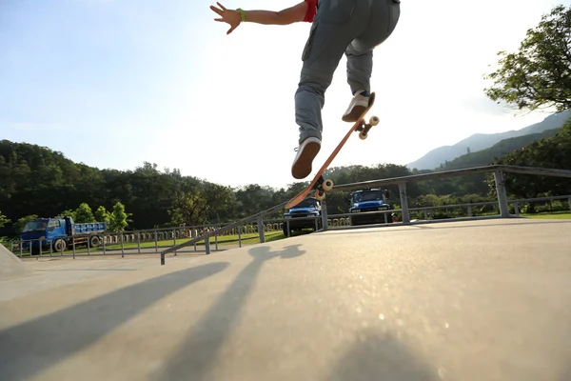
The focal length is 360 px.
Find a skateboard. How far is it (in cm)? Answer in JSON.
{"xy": [319, 177], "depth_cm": 208.5}
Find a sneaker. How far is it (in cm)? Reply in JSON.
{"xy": [305, 157], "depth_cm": 161.6}
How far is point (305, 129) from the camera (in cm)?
155.7
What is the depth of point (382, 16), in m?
1.504
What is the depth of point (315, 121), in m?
1.568
